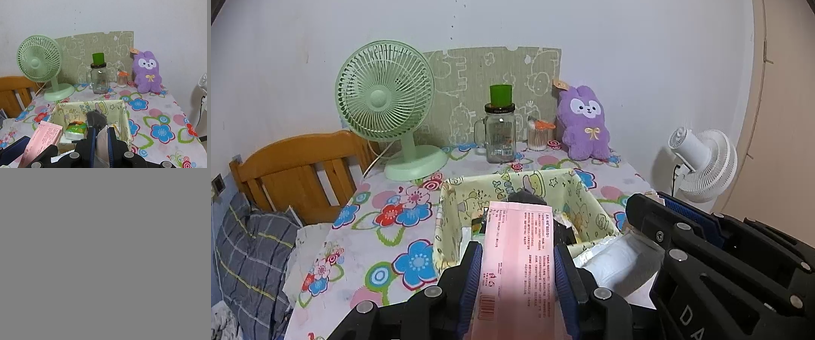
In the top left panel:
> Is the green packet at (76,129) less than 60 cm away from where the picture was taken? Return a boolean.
true
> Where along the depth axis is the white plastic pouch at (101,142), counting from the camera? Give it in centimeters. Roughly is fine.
The distance from the camera to the white plastic pouch at (101,142) is 11 cm.
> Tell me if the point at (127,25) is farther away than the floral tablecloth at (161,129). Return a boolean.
true
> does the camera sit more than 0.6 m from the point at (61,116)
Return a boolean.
false
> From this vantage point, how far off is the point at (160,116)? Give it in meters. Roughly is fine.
The point at (160,116) sits 0.39 m from the camera.
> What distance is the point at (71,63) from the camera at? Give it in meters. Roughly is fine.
Relative to the camera, the point at (71,63) sits at a depth of 0.68 m.
